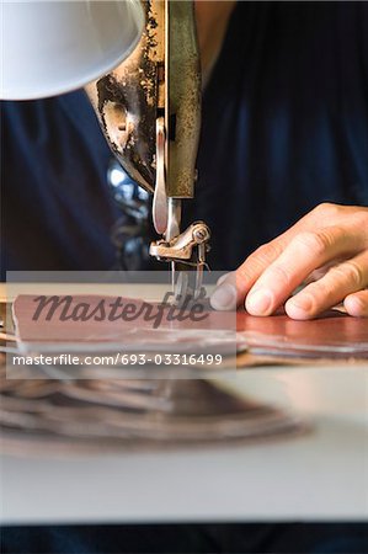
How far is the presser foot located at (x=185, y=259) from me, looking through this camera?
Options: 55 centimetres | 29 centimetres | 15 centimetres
55 centimetres

